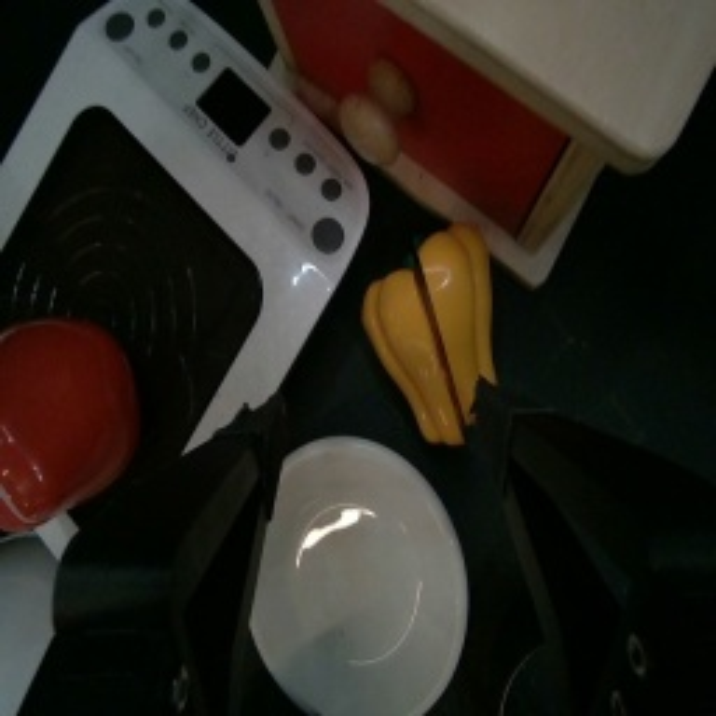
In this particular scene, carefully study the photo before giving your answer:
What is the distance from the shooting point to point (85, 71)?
200mm

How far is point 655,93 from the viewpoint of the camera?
0.090 meters

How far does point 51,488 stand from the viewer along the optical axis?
0.479 feet

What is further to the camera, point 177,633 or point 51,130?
point 51,130

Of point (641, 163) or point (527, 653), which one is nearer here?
point (641, 163)

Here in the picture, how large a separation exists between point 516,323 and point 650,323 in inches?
2.19

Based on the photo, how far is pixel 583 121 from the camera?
9.5 cm

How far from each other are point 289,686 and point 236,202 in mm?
156

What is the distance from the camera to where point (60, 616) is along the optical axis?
0.069 m

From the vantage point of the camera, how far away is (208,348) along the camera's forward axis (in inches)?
7.24

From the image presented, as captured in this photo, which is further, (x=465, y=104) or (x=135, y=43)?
(x=135, y=43)

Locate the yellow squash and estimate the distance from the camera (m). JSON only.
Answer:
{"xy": [440, 331], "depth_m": 0.172}

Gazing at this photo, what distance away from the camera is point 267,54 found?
21.3 centimetres

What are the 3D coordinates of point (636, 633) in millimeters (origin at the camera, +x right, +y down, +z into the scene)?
(50, 37, 77)

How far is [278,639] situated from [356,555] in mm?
44

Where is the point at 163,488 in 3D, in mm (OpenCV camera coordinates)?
(-40, 20, 89)

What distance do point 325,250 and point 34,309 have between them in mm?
136

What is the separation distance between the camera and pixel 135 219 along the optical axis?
0.195m
